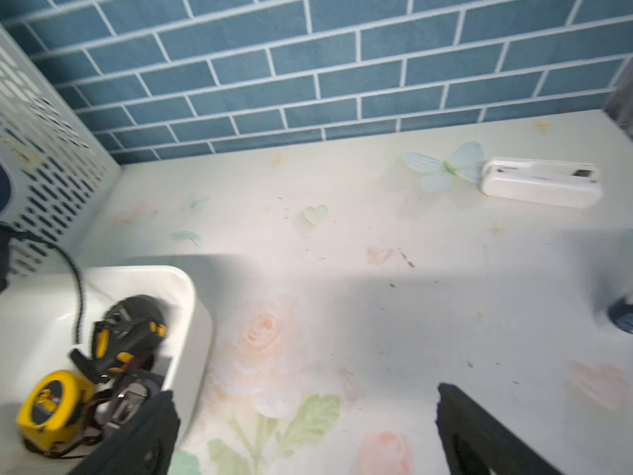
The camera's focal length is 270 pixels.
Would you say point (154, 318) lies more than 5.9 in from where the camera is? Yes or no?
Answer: yes
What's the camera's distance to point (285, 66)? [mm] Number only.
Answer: 409
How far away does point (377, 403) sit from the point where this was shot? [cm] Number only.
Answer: 22.7
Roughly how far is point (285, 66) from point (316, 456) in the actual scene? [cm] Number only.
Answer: 45.4
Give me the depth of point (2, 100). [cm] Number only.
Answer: 32.2
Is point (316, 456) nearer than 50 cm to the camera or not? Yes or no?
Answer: yes
